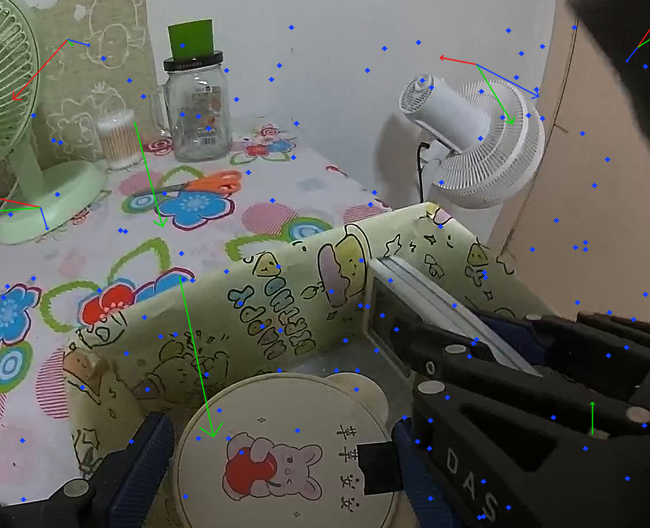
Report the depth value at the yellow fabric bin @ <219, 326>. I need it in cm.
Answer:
Roughly 14.4 centimeters.
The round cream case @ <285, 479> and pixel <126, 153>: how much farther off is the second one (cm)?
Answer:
Roughly 32.4 centimeters.
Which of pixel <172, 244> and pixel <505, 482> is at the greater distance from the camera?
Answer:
Pixel <172, 244>.
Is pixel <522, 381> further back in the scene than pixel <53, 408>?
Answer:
No.
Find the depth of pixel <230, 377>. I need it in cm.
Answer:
Roughly 16.5 centimeters.
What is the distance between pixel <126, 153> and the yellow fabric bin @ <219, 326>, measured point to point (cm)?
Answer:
Roughly 39.7 centimeters.
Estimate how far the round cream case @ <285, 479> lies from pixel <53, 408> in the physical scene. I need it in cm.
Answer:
Roughly 19.1 centimeters.
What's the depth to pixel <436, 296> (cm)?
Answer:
Roughly 14.9 centimeters.
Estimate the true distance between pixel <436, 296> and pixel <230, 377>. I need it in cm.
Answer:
Roughly 10.6 centimeters.
